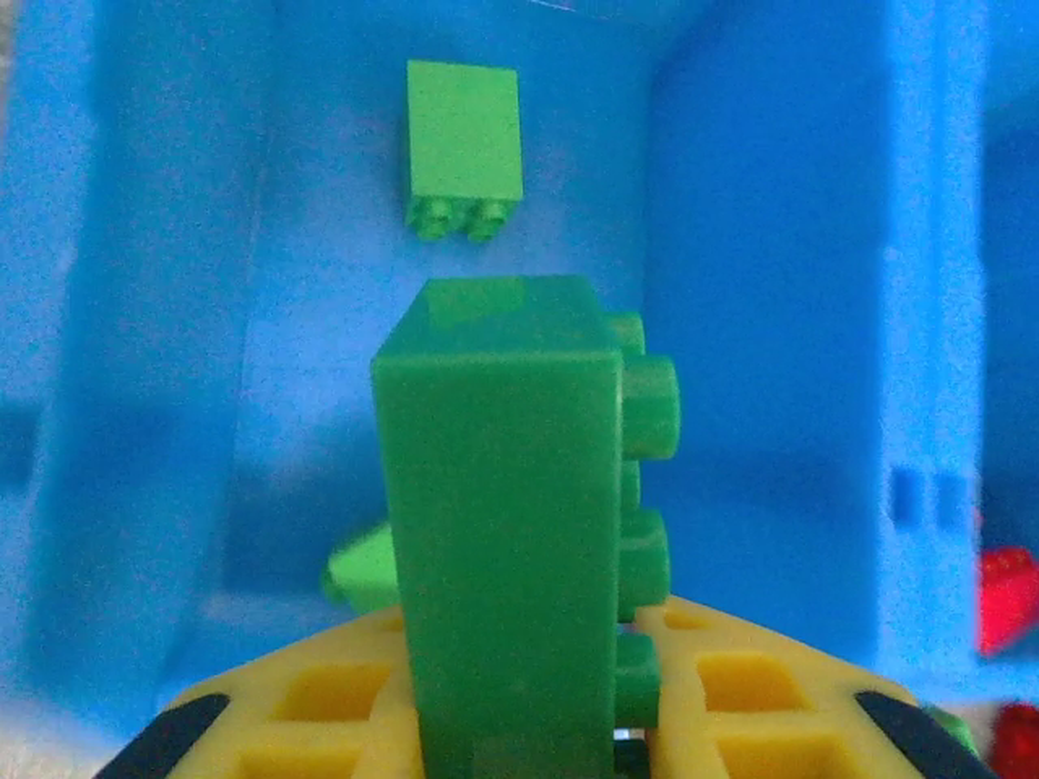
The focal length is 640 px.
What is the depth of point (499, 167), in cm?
17.9
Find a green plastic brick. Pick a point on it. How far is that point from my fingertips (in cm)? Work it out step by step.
Where the fingertips would meet: pixel (536, 630), depth ≈ 9.3 cm
Green plastic brick: pixel (463, 106), depth ≈ 17.9 cm
Ahead = object depth - fingertip depth = 17.9 - 9.3 = 8.6 cm
Right of the fingertips ≈ -1.9 cm
Down from the fingertips ≈ -11.5 cm
Straight-line distance = sqrt(ahead^2 + right^2 + down^2) = sqrt(8.6^2 + (-1.9)^2 + (-11.5)^2) = 14.5 cm
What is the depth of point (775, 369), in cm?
15.2
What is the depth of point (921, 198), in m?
0.122
